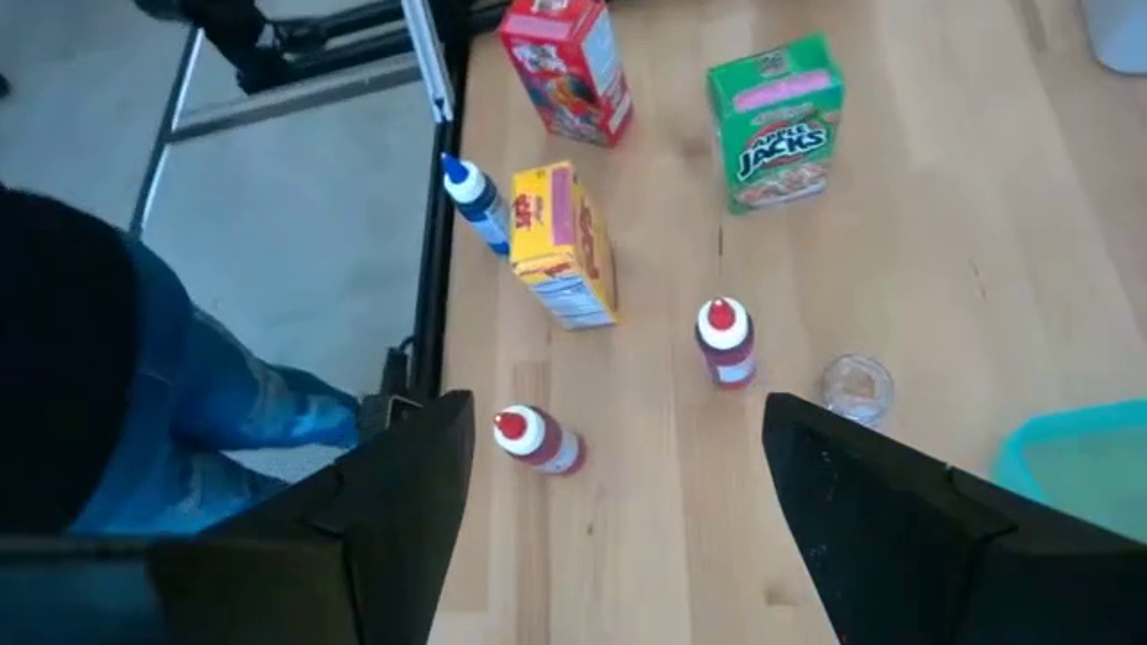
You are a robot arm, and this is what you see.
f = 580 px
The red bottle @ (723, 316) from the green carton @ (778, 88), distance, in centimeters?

13.9

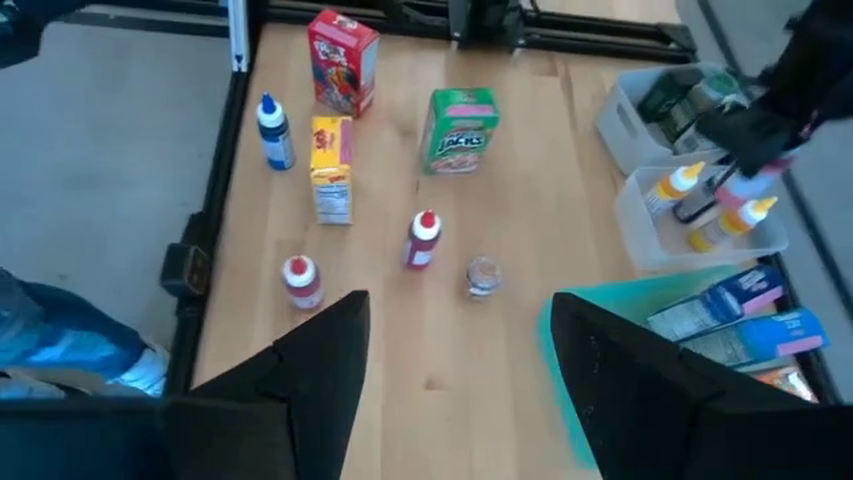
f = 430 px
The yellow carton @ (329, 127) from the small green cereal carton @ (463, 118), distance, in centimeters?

14.8

